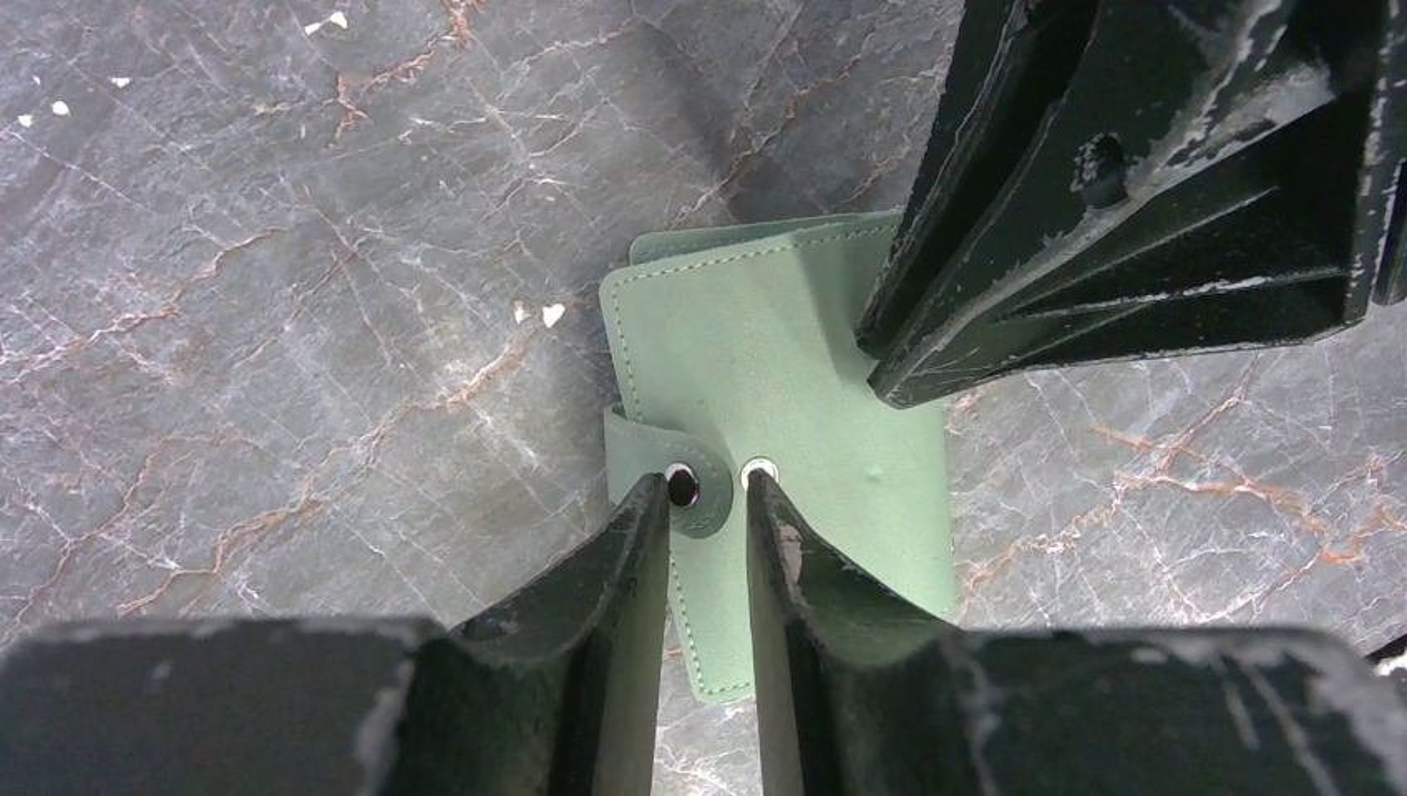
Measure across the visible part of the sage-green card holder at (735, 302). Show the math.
Real size ≈ 8.1 cm
Edge pixels: (607, 475), (940, 443)
Size in the image = √((940 - 607)² + (475 - 443)²) = 335 px
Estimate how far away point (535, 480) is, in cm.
18.2
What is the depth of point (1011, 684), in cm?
3.2
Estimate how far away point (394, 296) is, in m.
0.169
